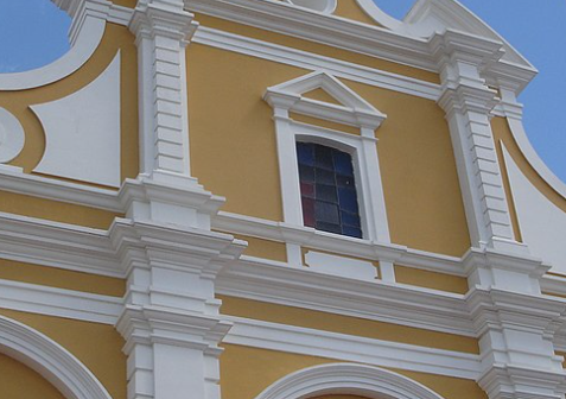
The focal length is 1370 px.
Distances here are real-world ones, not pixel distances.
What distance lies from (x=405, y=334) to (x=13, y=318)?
169 inches

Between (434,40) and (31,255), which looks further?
(434,40)

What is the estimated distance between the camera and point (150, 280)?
528 inches

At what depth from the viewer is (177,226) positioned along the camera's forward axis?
13.7 meters

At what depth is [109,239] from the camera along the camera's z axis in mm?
13493

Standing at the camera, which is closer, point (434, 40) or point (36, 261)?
point (36, 261)

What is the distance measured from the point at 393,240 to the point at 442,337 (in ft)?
4.42

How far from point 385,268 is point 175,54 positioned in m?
3.41

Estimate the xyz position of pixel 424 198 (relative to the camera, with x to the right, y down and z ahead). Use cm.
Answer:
(168, -1, 1621)

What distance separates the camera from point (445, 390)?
14.5 m

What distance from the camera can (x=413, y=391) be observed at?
46.8 ft

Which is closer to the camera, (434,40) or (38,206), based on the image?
(38,206)

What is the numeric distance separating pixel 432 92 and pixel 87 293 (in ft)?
19.7

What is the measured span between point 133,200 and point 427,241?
147 inches

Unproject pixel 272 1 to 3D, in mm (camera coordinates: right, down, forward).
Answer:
(-131, -2422, 16731)

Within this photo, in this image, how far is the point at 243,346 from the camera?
45.1 feet

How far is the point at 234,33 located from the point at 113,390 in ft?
17.5

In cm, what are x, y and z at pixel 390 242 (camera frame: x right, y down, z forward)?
(122, 49, 1539)

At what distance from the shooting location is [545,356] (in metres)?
15.0

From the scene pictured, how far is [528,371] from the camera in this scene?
14.6 m

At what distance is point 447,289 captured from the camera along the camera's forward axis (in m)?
15.4
